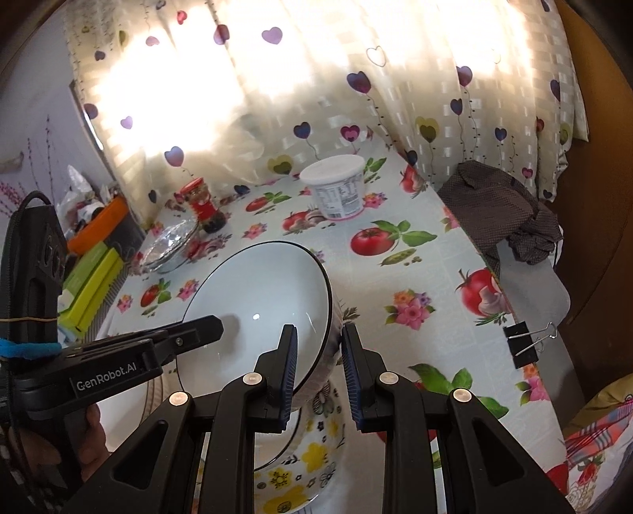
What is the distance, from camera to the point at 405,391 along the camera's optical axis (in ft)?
0.227

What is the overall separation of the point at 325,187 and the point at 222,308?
0.275 metres

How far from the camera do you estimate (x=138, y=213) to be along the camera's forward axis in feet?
1.883

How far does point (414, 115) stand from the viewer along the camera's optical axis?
19.59 inches

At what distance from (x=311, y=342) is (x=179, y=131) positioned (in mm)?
662

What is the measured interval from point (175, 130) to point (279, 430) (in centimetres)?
71.6

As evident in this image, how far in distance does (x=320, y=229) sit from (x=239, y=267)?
0.276 meters

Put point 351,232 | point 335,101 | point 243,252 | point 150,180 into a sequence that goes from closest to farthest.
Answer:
point 243,252
point 351,232
point 335,101
point 150,180

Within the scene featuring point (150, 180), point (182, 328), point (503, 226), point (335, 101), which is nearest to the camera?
point (182, 328)

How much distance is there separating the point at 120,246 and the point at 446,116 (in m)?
1.067

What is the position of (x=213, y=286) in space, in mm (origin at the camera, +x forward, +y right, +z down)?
(168, -75, 13)

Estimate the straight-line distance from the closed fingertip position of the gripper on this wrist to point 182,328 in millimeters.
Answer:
86

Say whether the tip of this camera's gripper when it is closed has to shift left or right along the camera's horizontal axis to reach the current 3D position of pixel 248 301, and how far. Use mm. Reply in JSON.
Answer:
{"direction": "left", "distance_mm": 49}

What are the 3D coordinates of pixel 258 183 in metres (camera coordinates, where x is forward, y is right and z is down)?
(0.664, -0.165, -0.248)

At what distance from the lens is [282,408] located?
0.069m

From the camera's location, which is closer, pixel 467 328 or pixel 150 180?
pixel 467 328

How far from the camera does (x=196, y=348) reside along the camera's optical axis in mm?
138

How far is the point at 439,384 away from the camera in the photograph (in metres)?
0.193

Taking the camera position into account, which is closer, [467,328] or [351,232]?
[467,328]

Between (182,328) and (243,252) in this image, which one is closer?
(182,328)

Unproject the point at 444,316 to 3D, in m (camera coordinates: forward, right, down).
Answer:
(0.241, 0.143, 0.053)

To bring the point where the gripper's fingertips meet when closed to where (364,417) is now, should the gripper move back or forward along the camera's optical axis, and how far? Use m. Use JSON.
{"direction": "back", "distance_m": 0.064}

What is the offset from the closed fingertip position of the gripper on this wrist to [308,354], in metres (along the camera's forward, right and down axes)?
(0.006, -0.005, 0.013)

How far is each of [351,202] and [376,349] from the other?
9.98 inches

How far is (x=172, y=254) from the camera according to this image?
1.497 ft

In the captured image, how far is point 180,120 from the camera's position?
1.606 feet

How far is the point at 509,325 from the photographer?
7.85 inches
